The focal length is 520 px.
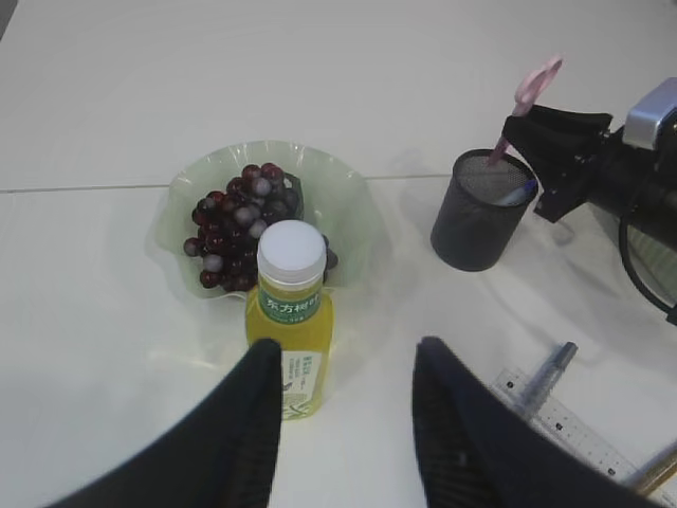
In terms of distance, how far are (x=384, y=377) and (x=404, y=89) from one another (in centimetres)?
45.1

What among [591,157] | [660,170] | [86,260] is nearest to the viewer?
[660,170]

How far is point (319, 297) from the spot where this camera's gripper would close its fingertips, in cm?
21.6

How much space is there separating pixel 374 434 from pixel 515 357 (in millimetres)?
160

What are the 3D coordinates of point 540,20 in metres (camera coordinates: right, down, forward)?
(0.355, -0.382, 0.930)

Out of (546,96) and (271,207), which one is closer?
(271,207)

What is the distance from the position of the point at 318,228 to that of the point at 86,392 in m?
0.27

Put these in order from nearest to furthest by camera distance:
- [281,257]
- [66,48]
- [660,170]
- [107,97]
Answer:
[281,257] → [660,170] → [107,97] → [66,48]

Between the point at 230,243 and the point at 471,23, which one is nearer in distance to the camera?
the point at 230,243

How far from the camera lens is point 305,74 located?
0.76 metres

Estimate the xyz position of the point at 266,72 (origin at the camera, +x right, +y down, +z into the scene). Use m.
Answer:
(-0.106, -0.237, 0.755)

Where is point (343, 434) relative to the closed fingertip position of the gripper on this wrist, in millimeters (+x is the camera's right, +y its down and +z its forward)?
(1, 134, 319)

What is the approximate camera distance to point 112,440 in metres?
0.42

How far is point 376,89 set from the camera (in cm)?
75.5

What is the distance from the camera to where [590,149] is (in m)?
0.41

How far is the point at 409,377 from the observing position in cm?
47.8

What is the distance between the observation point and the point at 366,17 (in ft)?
2.89

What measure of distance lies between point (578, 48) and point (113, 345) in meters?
0.84

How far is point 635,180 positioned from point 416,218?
252 mm

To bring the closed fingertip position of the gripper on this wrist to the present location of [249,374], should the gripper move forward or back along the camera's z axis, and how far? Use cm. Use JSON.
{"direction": "back", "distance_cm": 2.2}

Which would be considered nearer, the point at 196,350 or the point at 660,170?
the point at 660,170

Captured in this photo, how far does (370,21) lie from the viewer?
87.2cm

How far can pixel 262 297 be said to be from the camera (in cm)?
32.7

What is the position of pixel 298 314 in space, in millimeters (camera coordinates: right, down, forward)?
(-26, 49, 329)

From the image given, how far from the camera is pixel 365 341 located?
49.7 centimetres

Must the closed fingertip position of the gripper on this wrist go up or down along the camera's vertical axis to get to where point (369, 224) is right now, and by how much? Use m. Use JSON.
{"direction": "up", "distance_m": 0.044}

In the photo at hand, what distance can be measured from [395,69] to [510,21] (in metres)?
0.28
